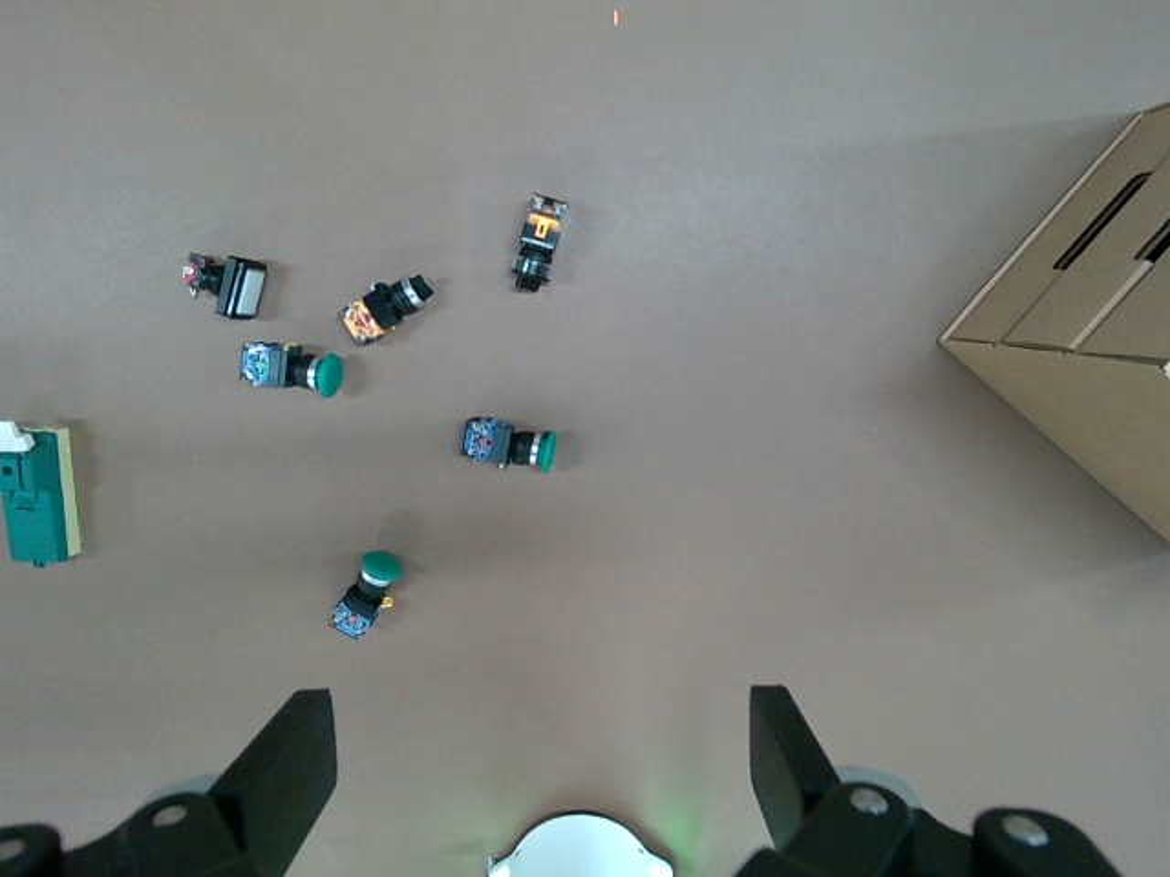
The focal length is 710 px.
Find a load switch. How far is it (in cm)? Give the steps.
Pixel: (35, 494)
Endpoints: (31, 427), (46, 565)
Size in pixels = √((46 − 31)² + (565 − 427)²) = 139 px
True size ≈ 12.5 cm
Distance = focal length × true size ÷ size in pixels = 710 × 12.5 ÷ 139 = 63.8 cm
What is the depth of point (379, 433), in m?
0.64
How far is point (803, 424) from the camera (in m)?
0.64
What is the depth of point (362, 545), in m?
0.66
